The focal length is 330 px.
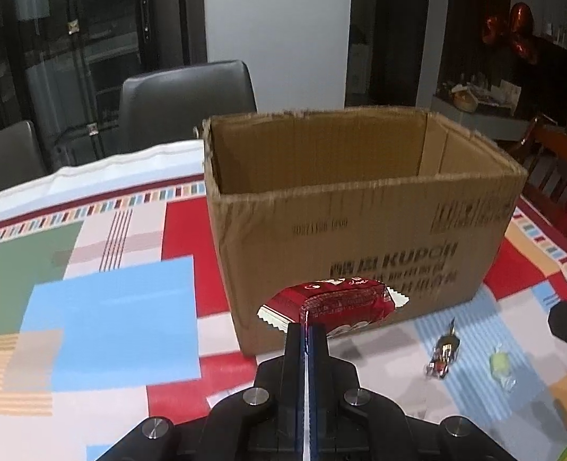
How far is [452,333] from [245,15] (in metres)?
1.284

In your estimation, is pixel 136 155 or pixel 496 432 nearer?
pixel 496 432

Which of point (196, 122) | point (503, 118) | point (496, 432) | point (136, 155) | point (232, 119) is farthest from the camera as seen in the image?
point (503, 118)

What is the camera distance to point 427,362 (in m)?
0.245

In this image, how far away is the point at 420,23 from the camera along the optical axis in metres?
2.207

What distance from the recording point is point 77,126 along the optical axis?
1.286m

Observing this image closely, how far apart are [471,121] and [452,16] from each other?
85.3cm

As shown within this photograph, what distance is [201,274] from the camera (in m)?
0.336

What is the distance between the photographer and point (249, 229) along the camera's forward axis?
17.4cm

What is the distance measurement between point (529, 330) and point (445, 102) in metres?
2.344

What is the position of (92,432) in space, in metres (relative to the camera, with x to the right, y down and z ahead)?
(-0.161, 0.160, 0.195)

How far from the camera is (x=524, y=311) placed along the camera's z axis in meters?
0.274

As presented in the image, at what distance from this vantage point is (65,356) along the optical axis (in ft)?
0.817

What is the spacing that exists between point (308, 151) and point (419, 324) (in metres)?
0.195

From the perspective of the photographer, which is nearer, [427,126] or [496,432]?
[496,432]

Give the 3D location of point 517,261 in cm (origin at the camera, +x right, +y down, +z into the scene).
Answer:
(29.3, 3.5, 33.3)

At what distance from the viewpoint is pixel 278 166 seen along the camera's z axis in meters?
0.313

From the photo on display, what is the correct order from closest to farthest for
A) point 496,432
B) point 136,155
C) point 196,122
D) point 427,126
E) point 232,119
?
point 496,432, point 232,119, point 427,126, point 136,155, point 196,122

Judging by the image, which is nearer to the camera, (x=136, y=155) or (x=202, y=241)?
(x=202, y=241)

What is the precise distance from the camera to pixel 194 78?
803 mm

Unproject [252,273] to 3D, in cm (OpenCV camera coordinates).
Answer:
(-1.9, 2.6, 19.4)

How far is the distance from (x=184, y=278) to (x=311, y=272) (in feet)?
0.586

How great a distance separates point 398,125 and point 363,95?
3.477 meters
